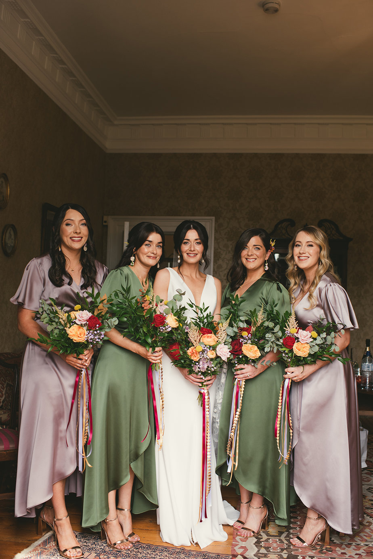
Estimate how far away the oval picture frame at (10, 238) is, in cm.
430.9
